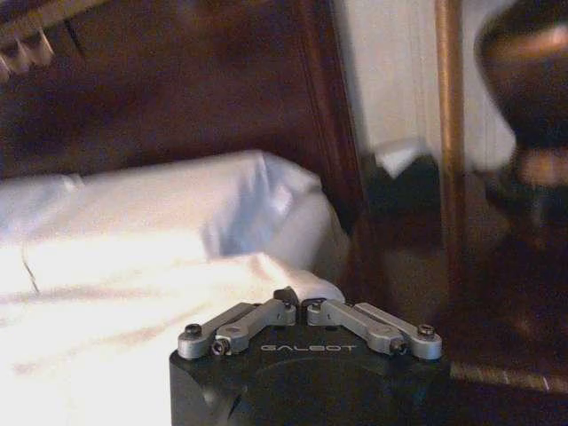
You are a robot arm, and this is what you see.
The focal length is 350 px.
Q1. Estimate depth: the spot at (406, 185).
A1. 67.3 cm.

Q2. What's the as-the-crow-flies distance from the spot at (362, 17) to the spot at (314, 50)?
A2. 12.5 cm.

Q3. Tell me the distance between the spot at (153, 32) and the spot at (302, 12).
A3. 32.5 cm.

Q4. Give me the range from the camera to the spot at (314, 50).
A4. 66.1 cm.

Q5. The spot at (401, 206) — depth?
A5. 69.3 cm.

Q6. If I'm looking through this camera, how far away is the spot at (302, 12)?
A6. 63.5 cm.

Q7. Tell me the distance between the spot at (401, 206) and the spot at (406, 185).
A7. 4.4 cm.

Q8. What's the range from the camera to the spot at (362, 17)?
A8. 68.2 cm.

